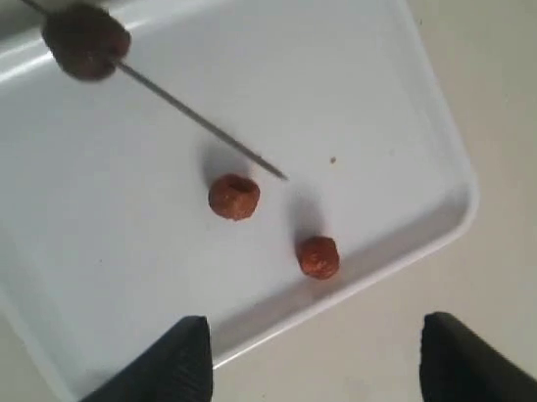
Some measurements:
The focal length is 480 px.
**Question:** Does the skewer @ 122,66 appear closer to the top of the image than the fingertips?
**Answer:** Yes.

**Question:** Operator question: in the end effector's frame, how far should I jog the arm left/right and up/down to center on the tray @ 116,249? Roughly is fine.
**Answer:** 0.10 m left; 0.03 m down.

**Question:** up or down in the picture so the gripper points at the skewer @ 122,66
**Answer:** Up.

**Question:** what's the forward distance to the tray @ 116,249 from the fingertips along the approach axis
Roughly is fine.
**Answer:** 0.13 m.

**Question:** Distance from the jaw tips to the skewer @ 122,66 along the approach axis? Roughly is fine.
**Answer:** 0.15 m.

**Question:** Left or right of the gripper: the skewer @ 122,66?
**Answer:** Left.

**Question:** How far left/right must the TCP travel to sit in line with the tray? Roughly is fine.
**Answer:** 0.10 m left.

